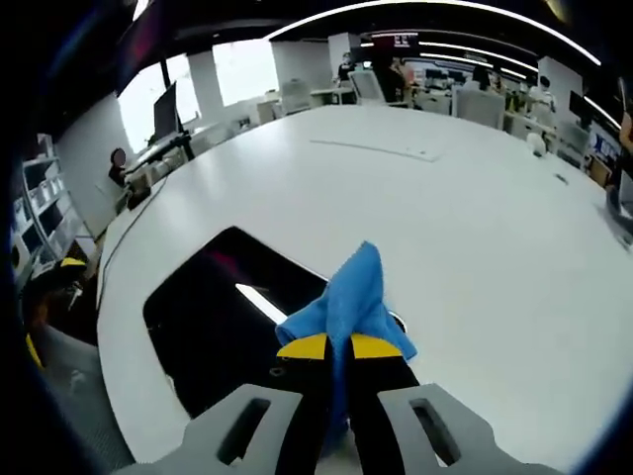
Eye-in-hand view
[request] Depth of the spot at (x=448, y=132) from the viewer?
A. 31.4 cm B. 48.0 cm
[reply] B
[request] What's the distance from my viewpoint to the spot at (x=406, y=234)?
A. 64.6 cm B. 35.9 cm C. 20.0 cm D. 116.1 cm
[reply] C
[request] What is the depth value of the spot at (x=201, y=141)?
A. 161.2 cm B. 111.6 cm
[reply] A
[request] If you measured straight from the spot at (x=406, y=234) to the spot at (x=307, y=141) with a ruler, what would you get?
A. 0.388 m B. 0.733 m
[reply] A
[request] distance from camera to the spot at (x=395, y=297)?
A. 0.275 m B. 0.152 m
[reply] B
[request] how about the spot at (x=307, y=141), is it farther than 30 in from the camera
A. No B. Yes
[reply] A
